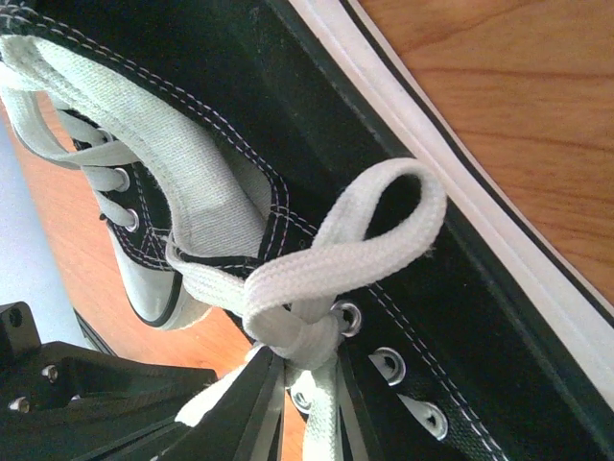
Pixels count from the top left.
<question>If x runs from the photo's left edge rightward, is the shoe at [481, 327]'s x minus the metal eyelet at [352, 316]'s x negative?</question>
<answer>No</answer>
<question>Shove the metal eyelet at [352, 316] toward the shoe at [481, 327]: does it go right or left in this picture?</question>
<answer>Right</answer>
